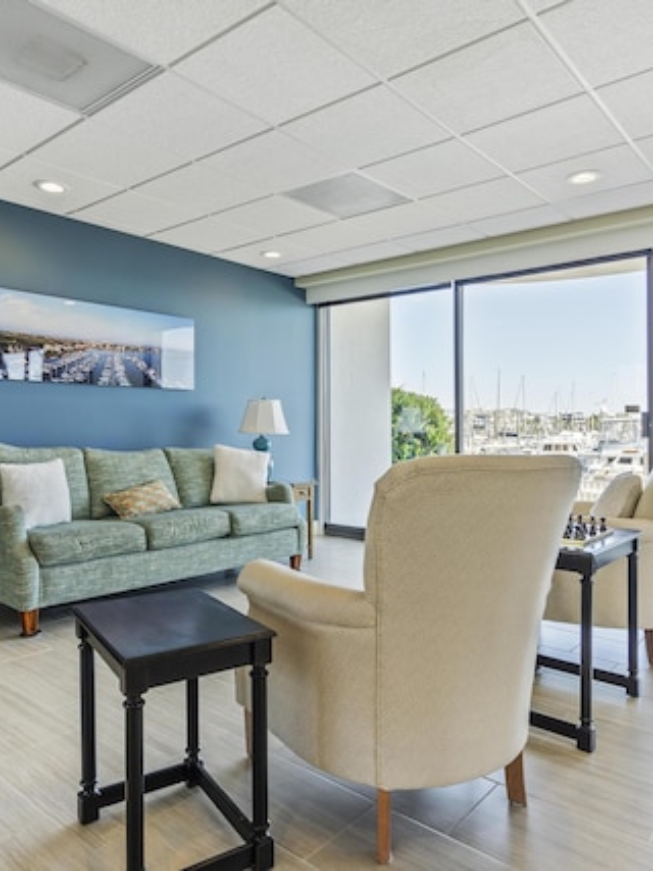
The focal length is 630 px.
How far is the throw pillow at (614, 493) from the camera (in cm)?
294.1
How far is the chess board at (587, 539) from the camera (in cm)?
238.9
